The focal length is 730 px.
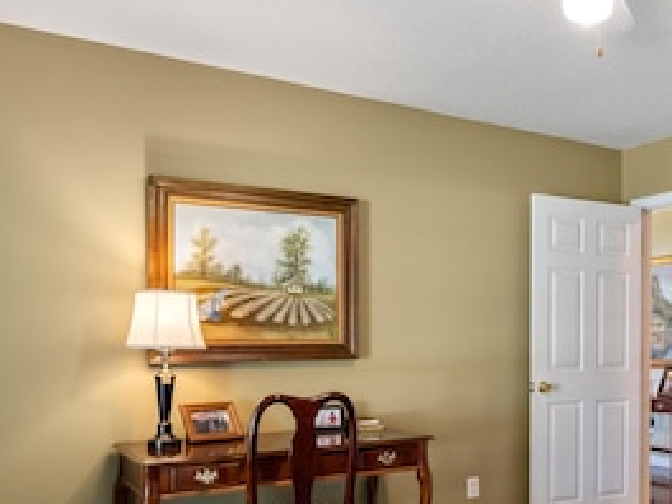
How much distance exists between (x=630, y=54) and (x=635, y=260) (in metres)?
1.66

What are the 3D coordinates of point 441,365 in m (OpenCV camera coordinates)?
(0.59, 0.62, 3.98)

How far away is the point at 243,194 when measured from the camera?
3.63 m

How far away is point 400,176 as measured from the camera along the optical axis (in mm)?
4020

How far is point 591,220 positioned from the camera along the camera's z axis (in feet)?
14.1

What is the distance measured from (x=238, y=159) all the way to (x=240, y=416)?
1.19 m

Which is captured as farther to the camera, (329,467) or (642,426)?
(642,426)

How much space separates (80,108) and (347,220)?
121cm

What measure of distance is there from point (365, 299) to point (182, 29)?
1.44 m

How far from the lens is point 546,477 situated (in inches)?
158

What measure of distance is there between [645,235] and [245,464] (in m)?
2.96

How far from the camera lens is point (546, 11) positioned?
9.16ft

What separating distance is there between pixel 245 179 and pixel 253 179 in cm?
4

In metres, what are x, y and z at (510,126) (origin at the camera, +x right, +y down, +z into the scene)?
(1.03, -0.73, 4.28)

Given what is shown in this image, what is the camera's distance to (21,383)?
326 centimetres

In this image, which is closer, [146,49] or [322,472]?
[322,472]

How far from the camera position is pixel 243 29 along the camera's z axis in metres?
3.26

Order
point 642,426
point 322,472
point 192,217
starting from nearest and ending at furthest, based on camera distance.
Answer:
1. point 322,472
2. point 192,217
3. point 642,426

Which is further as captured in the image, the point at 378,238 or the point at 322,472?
the point at 378,238

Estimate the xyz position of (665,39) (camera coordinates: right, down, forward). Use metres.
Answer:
(1.36, -0.88, 2.94)

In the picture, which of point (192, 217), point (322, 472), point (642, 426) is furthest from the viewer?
point (642, 426)

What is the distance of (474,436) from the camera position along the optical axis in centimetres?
400

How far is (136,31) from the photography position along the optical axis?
3.38 metres
